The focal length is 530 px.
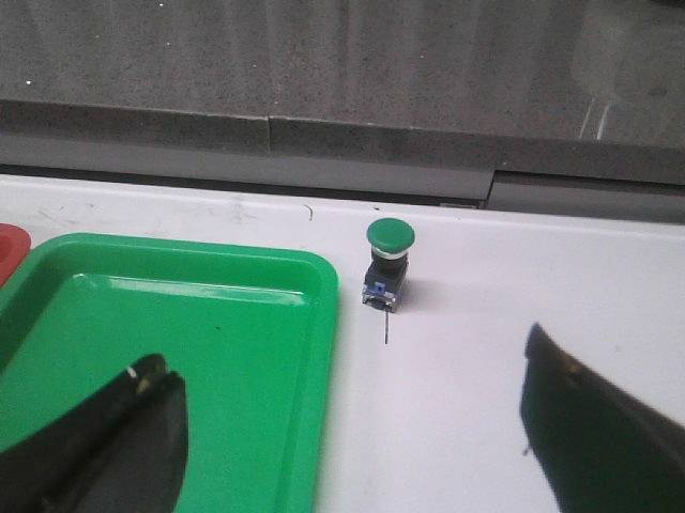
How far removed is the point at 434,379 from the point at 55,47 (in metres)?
0.549

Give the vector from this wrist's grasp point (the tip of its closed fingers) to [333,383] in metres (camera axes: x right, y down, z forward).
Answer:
(-0.007, 0.071, 0.275)

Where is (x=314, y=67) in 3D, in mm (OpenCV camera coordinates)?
(-28, -197, 589)

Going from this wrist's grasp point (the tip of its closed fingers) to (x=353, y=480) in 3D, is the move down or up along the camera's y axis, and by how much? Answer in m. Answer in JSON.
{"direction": "down", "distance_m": 0.119}

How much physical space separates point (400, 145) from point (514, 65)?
209 millimetres

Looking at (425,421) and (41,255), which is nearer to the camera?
(425,421)

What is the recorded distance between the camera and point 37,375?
15.27 inches

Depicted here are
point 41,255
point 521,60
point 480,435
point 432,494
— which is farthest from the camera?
point 521,60

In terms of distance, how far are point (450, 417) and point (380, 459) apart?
0.197 feet

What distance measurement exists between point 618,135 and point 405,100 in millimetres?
204

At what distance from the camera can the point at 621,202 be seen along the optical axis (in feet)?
1.794

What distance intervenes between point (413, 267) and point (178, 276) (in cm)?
21.2

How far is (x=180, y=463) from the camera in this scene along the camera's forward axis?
0.400ft

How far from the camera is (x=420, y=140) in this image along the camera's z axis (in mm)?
506

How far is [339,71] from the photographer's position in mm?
586

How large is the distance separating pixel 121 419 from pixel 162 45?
61.6 cm

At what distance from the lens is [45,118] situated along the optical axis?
1.726 feet

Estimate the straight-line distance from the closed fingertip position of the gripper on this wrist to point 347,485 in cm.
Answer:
25.0

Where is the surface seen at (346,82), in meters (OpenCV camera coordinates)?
(0.008, -0.172, 0.564)

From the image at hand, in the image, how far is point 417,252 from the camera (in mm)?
505

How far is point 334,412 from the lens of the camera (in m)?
0.373

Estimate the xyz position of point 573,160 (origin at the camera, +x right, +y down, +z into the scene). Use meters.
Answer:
(0.223, -0.079, 0.505)

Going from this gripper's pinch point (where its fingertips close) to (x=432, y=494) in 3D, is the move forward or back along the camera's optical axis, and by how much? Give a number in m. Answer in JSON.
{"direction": "forward", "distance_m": 0.217}

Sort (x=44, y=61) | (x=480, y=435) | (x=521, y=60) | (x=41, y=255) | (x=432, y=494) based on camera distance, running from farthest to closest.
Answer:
1. (x=521, y=60)
2. (x=44, y=61)
3. (x=41, y=255)
4. (x=480, y=435)
5. (x=432, y=494)

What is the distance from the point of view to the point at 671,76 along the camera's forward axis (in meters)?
0.612

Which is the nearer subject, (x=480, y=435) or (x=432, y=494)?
(x=432, y=494)

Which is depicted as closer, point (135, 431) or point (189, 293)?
point (135, 431)
